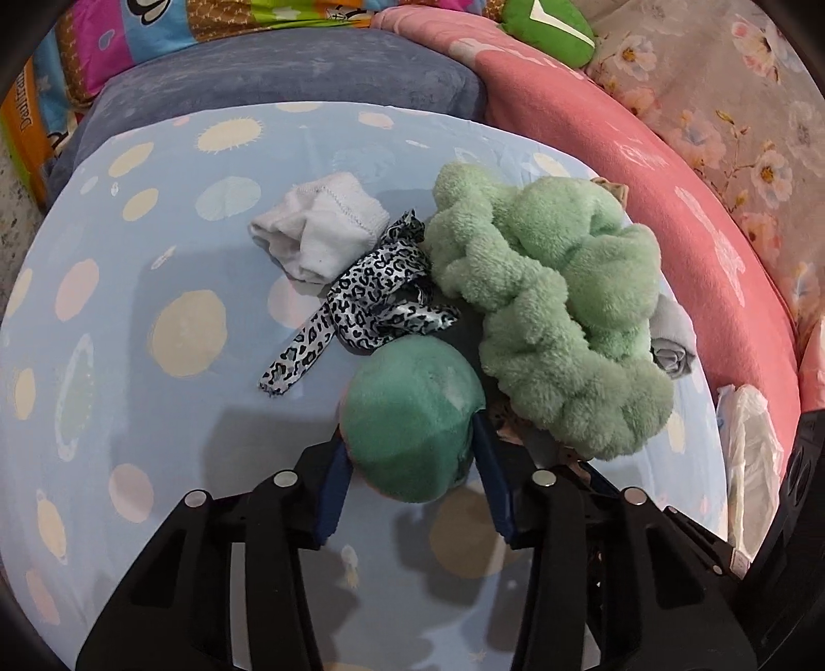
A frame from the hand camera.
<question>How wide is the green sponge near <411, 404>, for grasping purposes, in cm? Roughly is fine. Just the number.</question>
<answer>5</answer>
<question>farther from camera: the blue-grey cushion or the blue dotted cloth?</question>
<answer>blue-grey cushion</answer>
